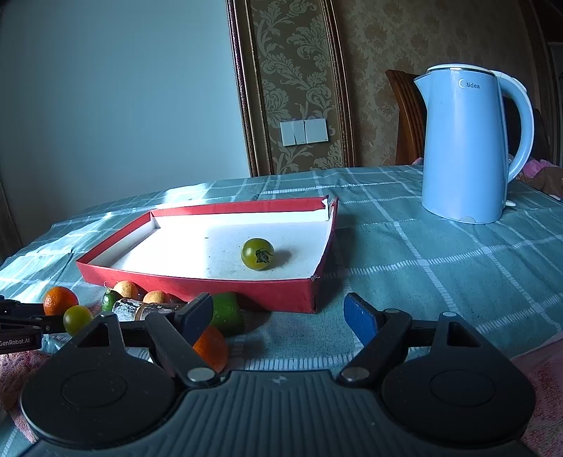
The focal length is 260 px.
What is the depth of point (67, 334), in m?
0.20
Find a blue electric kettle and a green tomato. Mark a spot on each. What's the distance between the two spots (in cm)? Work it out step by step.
Blue electric kettle: pixel (468, 173), depth: about 29.2 cm
Green tomato: pixel (257, 254), depth: about 26.2 cm
Offset across the image: about 30.6 cm
Depth offset = 29.2 - 26.2 = 3.0 cm
Distance = sqrt(offset across the image^2 + depth offset^2) = sqrt(30.6^2 + 3.0^2) = 30.7 cm
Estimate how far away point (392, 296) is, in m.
0.21
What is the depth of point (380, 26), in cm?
84.0
